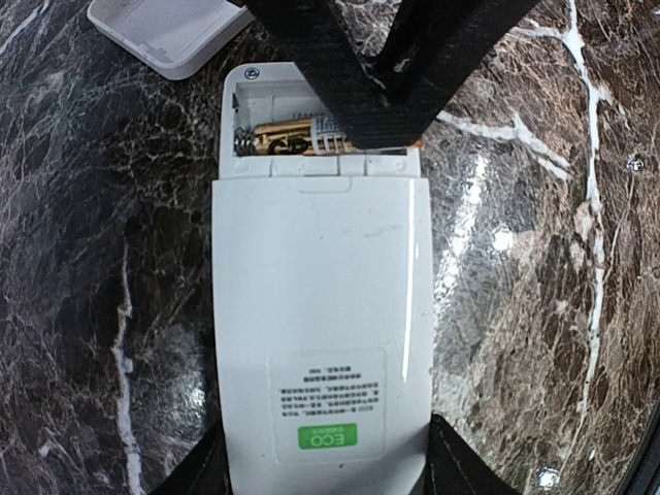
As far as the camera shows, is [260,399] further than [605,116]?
No

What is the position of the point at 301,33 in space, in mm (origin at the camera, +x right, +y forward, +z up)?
(-3, 48, 33)

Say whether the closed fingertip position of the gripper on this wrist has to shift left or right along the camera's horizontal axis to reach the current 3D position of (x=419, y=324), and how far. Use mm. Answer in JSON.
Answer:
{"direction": "right", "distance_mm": 22}

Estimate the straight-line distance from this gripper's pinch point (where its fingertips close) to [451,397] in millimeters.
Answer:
41

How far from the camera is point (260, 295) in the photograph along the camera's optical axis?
0.267ft

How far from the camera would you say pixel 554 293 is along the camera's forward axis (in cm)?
10.6

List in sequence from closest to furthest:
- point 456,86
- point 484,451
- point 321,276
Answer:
point 456,86
point 321,276
point 484,451

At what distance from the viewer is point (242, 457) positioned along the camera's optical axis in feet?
0.258

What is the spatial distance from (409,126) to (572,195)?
84 millimetres

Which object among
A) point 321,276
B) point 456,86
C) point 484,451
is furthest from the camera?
point 484,451

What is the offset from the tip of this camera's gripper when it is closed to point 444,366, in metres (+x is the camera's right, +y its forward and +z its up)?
(0.036, 0.010, 0.017)

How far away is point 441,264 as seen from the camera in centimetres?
10.3

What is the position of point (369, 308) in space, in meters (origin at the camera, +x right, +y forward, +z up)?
(0.011, 0.082, -0.014)

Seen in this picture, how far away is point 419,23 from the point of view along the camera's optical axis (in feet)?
0.207

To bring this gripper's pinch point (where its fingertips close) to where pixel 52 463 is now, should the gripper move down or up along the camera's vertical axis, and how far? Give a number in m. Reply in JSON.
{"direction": "down", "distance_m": 0.027}

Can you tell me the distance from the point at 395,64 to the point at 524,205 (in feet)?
0.225

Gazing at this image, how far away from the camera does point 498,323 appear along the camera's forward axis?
0.104 m

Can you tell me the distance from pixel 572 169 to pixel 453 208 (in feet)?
0.191

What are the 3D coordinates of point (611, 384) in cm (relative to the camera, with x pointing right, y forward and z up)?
(12.4, 10.8, -5.8)

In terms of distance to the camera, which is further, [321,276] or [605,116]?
[605,116]

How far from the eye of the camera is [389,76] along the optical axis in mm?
71

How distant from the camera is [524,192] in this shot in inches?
4.20

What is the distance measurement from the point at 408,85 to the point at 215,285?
62 mm

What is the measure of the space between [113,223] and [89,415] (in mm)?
65

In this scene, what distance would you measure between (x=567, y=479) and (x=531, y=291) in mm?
93

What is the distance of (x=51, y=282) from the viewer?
93mm
